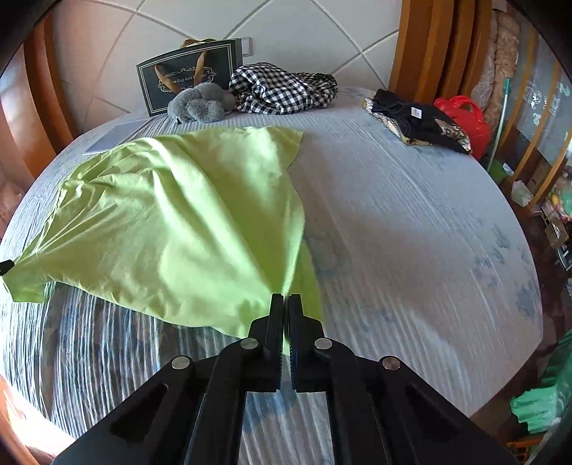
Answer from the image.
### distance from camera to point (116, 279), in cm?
19.7 centimeters.

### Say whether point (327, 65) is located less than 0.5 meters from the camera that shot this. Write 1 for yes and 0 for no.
0

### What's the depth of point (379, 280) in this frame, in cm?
20.8 centimeters.

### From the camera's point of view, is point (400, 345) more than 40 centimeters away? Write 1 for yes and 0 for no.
0

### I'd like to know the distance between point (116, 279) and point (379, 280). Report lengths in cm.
29.2 centimeters.

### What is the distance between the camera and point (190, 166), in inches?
10.6 inches.

